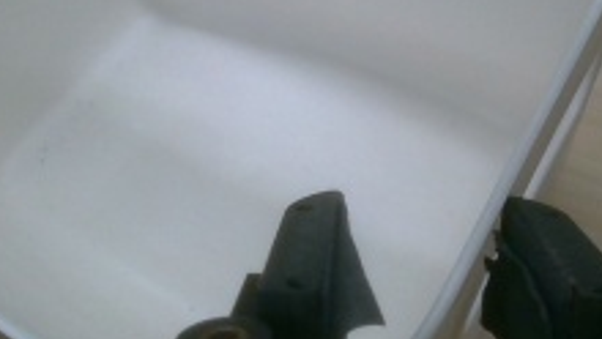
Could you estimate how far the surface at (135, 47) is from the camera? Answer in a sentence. From the lens, the surface at (135, 47) is about 32.5 cm away.
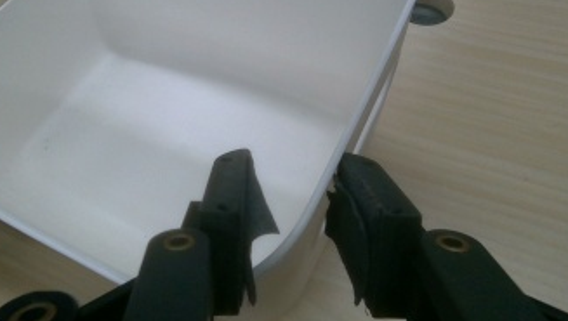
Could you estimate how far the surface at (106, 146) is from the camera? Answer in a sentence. From the lens, the surface at (106, 146) is about 26.9 cm away.
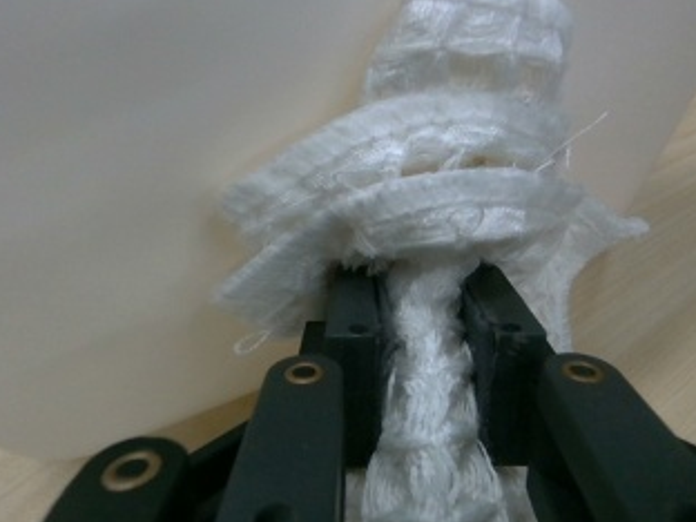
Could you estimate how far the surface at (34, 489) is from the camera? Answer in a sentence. From the lens, the surface at (34, 489) is about 16.2 cm away.
